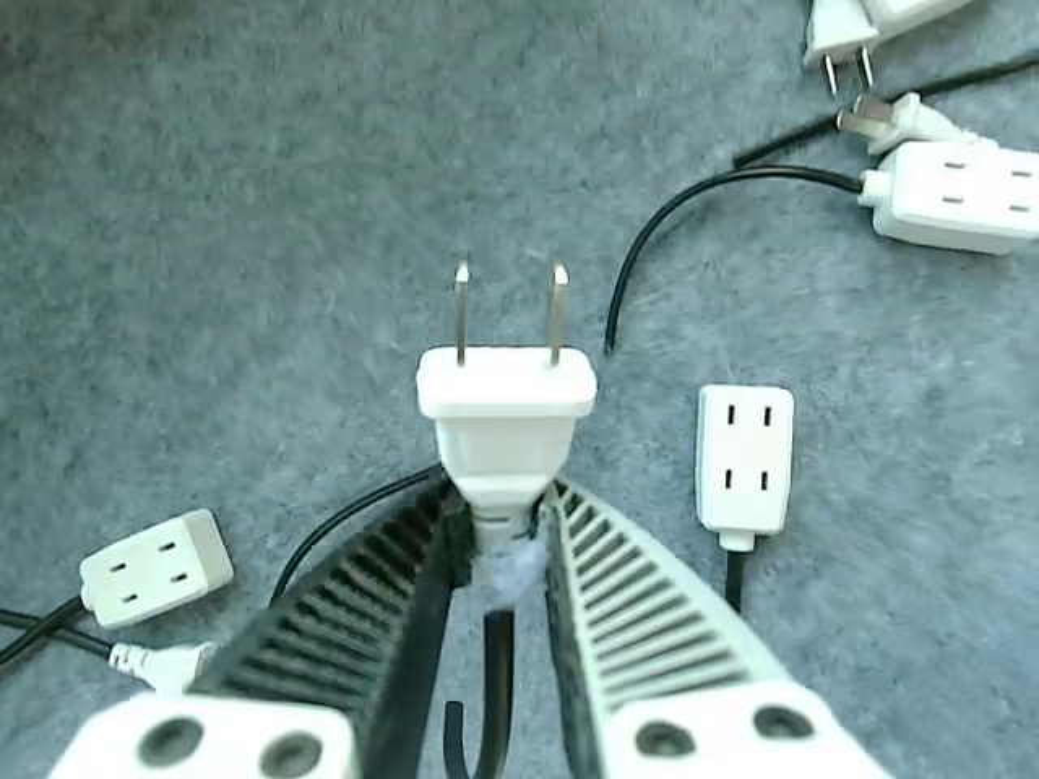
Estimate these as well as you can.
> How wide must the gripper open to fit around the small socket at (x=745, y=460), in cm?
~3.1 centimeters
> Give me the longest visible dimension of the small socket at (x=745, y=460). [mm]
~49 millimeters
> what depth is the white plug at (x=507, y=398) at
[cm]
~10.0 centimeters
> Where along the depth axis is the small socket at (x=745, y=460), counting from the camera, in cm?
~24.8 centimeters
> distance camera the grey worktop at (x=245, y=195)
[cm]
~28.9 centimeters
